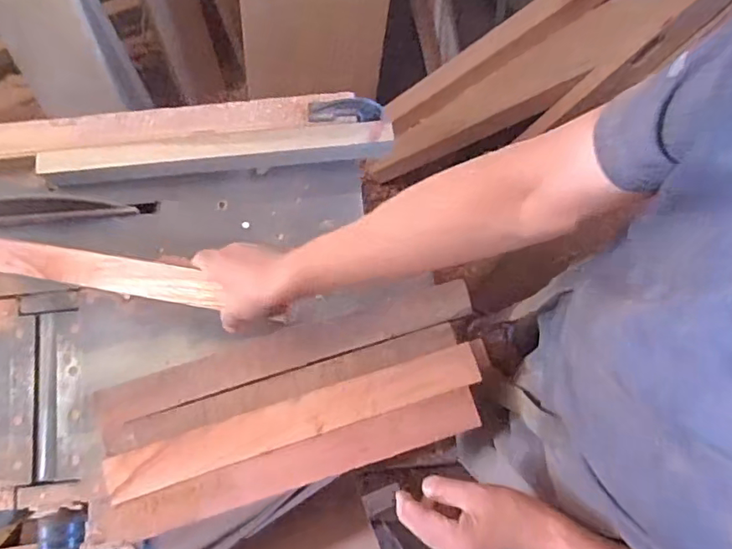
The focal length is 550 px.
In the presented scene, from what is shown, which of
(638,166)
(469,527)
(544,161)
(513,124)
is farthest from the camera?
(513,124)

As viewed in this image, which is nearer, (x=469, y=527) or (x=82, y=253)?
(x=469, y=527)

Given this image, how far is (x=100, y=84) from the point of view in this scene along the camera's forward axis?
1200 millimetres

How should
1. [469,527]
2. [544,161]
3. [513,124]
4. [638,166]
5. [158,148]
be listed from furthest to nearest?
1. [513,124]
2. [158,148]
3. [469,527]
4. [544,161]
5. [638,166]

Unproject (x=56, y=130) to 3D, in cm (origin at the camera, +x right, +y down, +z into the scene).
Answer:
(-40.2, -18.6, 71.6)

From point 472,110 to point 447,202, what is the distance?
78.9 centimetres

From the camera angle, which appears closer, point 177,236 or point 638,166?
point 638,166

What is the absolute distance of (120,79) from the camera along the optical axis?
1.23 meters

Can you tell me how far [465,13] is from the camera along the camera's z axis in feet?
5.07

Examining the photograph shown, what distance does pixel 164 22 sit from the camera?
55.37 inches

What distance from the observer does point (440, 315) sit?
2.173 ft

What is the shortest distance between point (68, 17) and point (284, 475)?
1.00 metres

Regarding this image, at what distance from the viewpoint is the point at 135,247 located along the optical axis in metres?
0.74

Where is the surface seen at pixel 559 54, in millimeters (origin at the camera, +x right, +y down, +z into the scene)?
(369, -419, 1050)

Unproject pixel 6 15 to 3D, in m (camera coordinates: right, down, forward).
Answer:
(-0.669, -0.482, 1.026)

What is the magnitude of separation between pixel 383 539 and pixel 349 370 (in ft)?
1.79

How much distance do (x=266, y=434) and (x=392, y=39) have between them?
96.0 cm

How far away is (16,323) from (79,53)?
0.69m

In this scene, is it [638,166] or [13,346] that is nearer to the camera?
[638,166]

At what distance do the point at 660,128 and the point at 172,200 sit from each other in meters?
0.62

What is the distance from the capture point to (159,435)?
63.1 centimetres

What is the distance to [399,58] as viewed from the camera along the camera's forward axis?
128.9cm

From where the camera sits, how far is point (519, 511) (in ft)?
1.66
